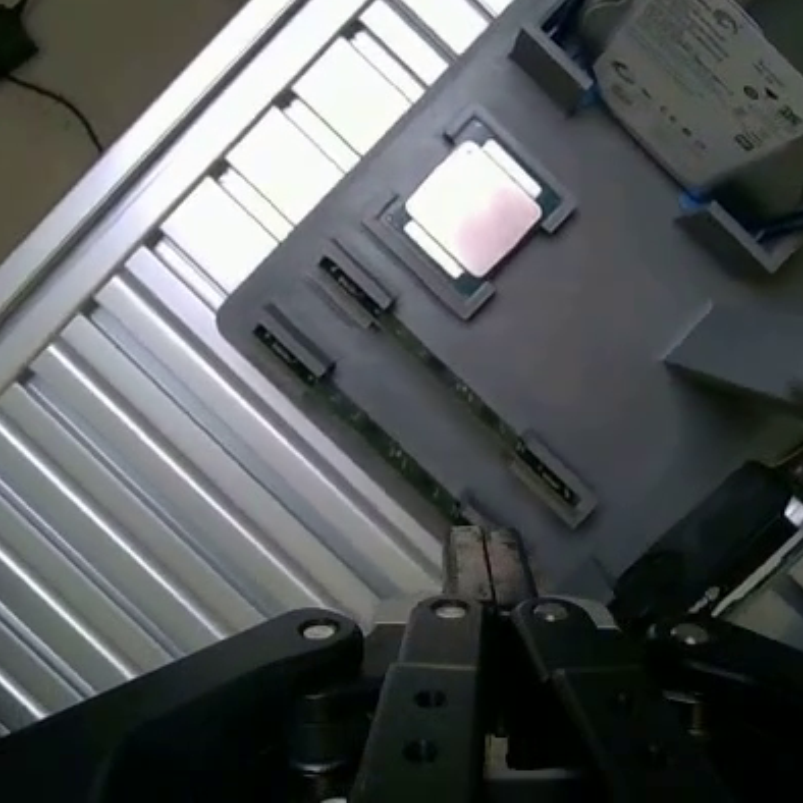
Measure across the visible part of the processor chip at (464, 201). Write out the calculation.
Actual span ≈ 4.3 cm
Opposite edges: (434, 171), (513, 250)
Span in pixels = √((513 - 434)² + (250 - 171)²) = 112 px
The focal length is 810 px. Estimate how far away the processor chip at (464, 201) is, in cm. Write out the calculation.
Depth = focal length × actual span / span in pixels = 810 × 4.3 / 112 = 31.1 cm
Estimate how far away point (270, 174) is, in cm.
33.1
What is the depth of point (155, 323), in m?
0.334
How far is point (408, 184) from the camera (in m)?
0.322
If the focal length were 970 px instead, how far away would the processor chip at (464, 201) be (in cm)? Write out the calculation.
Depth = focal length × actual span / span in pixels = 970 × 4.3 / 112 = 37.2 cm
